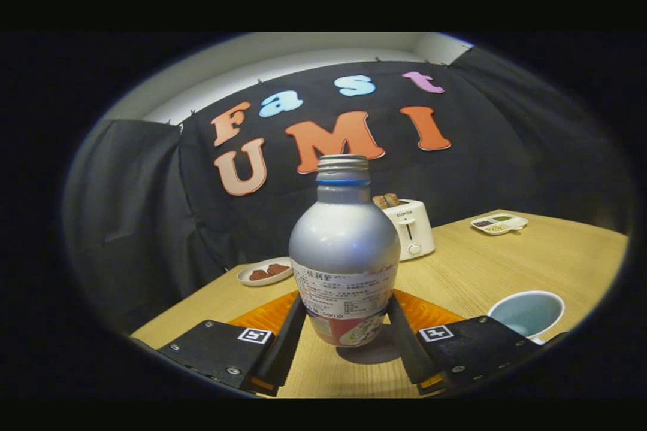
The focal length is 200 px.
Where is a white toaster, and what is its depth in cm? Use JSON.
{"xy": [407, 214], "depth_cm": 39.5}
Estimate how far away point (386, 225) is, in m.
0.10
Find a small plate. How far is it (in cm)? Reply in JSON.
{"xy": [282, 261], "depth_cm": 61.5}
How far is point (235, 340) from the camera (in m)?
0.06
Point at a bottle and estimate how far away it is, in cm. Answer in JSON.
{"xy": [343, 240], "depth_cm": 9.2}
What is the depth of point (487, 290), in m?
0.21
